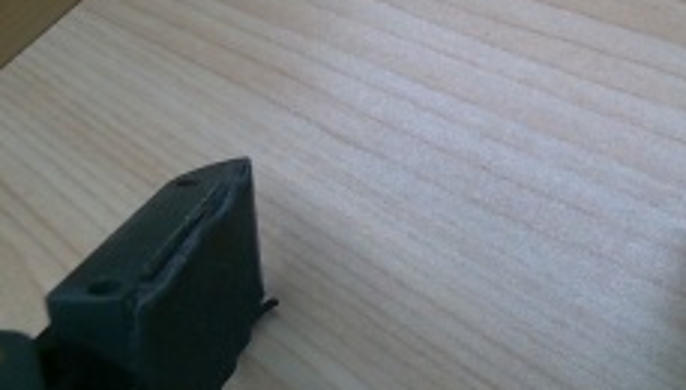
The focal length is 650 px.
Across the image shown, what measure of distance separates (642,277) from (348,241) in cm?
4.7

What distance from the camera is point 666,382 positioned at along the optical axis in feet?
0.300

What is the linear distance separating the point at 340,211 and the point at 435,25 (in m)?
0.043

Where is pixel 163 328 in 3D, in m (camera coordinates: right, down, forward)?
(-0.017, 0.012, 0.066)

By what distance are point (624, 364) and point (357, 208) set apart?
0.048m

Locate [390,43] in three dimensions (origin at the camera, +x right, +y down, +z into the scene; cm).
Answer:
(0.9, -2.9, 12.5)

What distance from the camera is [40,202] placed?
0.392ft

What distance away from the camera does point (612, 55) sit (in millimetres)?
116

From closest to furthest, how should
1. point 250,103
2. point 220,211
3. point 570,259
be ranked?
point 220,211, point 570,259, point 250,103

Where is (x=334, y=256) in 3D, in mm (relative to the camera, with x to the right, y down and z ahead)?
(-1, 10, 108)

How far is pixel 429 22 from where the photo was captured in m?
0.126

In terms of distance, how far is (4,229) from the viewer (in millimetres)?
118

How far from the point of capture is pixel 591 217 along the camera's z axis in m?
0.104

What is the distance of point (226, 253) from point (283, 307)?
28 mm

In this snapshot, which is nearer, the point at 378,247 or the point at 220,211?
the point at 220,211

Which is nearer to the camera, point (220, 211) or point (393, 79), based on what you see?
point (220, 211)

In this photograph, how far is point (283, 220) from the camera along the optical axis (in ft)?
0.366

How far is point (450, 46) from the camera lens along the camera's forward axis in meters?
0.122

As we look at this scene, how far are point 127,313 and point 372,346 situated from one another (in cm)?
4.8

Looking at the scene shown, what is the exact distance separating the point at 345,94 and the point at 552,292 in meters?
0.051

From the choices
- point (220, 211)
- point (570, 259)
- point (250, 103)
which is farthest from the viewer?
point (250, 103)

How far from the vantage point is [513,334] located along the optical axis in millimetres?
98
